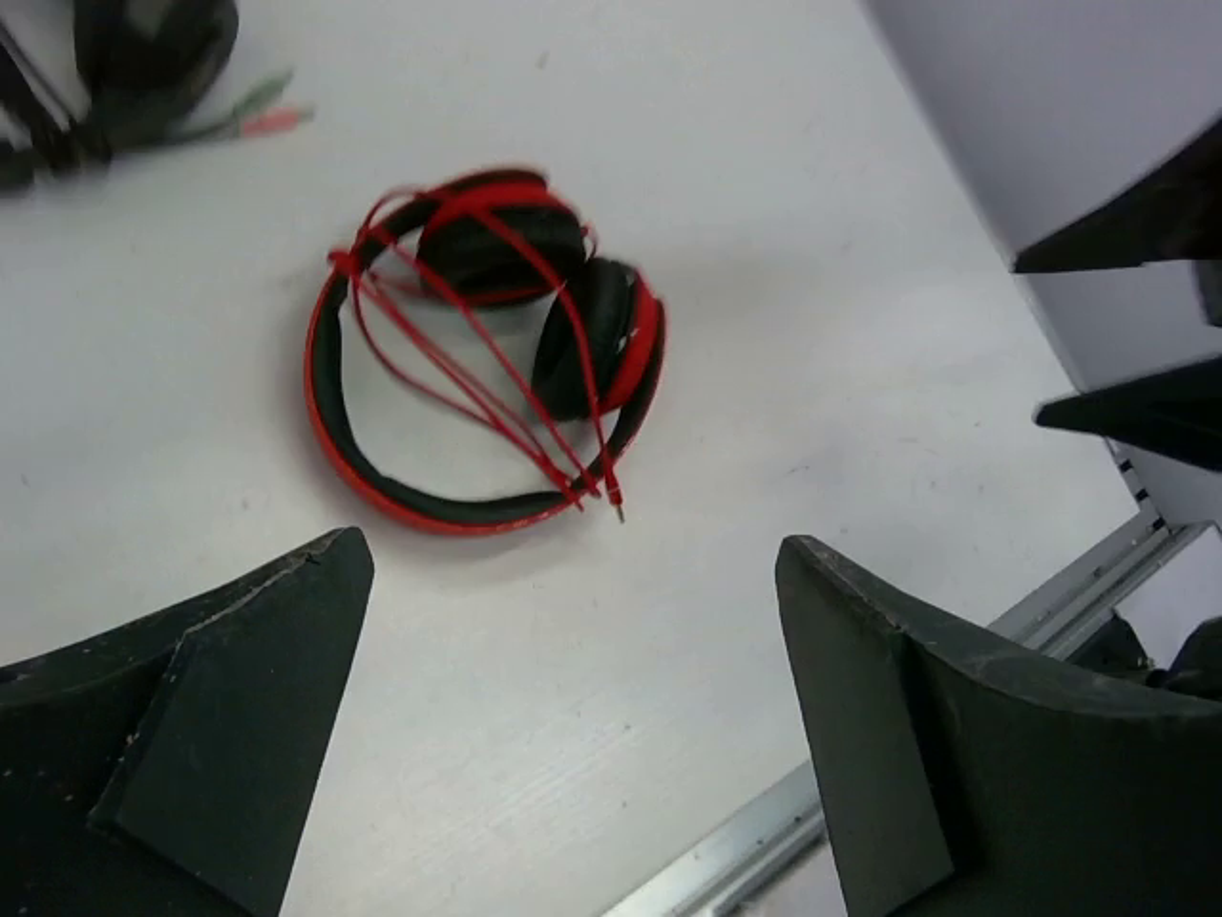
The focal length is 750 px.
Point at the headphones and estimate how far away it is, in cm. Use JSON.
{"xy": [499, 239], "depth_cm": 36.6}
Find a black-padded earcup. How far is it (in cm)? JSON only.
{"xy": [604, 285], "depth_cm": 37.1}
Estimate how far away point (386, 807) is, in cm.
33.3
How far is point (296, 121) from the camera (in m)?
0.43
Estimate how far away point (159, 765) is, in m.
0.08
